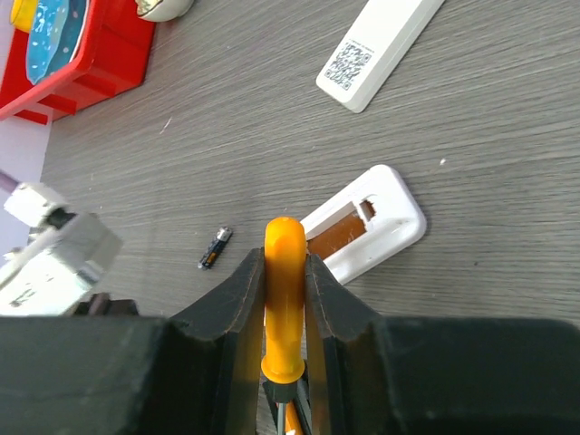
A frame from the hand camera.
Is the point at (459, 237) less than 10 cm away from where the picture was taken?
No
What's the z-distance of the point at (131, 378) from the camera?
3.1 cm
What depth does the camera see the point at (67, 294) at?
14.0 cm
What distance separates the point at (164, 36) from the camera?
43.4 cm
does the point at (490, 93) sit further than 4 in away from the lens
Yes
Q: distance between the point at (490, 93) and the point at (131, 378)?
21.0 cm
